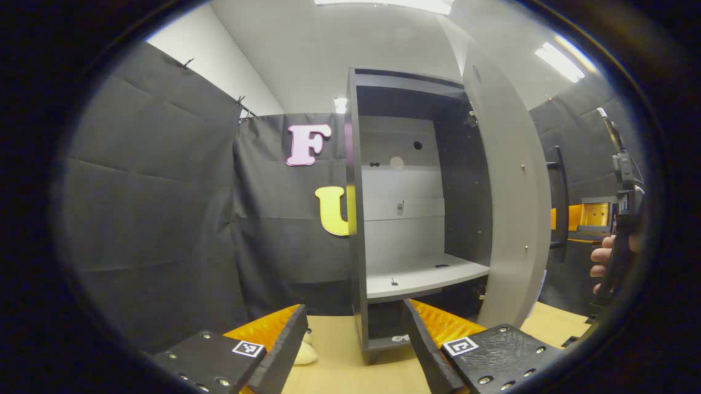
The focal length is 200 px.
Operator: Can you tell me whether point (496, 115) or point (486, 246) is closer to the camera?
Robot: Point (496, 115)
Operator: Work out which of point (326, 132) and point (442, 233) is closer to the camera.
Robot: Point (442, 233)
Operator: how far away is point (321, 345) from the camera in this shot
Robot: 56.5 cm
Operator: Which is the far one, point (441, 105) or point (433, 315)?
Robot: Point (441, 105)
